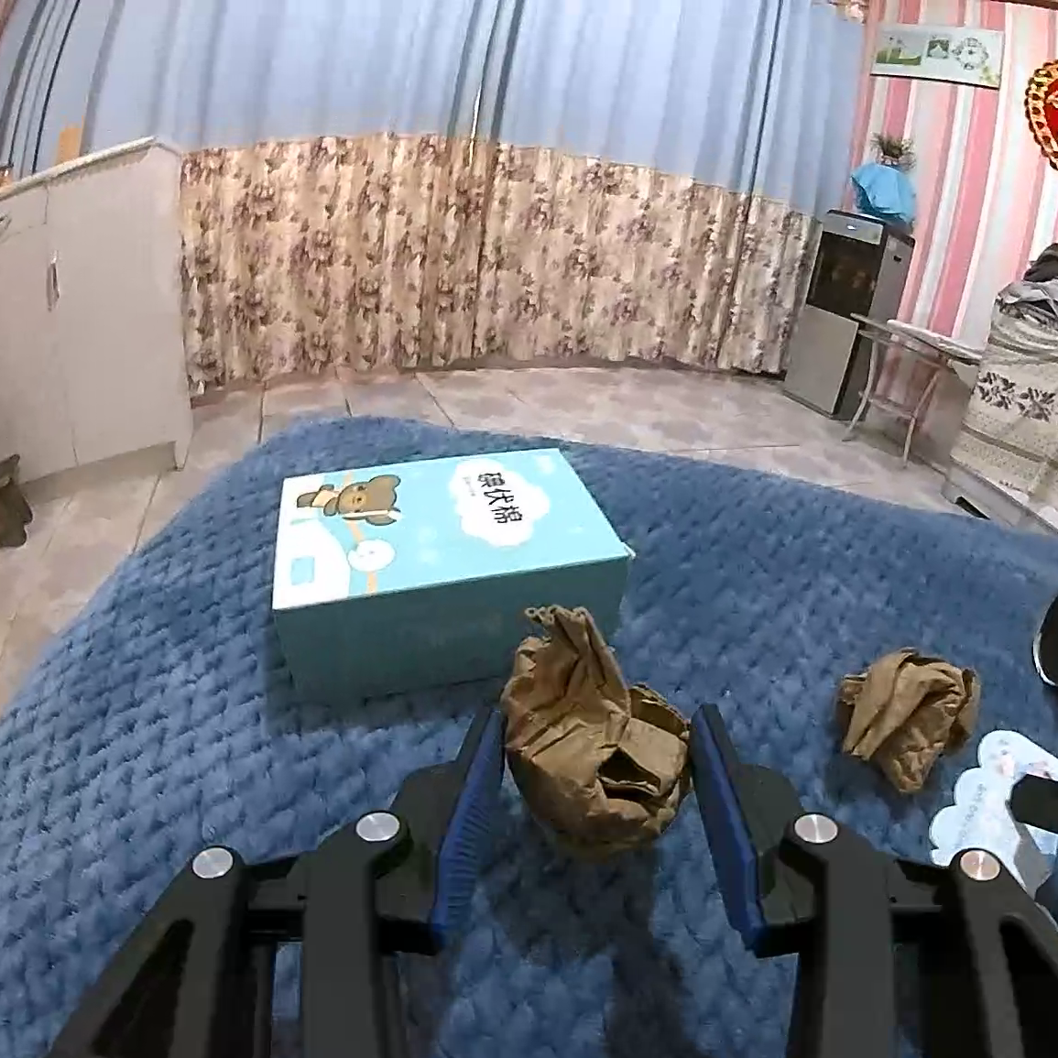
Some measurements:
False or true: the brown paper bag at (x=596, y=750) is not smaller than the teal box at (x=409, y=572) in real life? False
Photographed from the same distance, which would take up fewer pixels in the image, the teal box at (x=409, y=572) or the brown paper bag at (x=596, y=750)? The brown paper bag
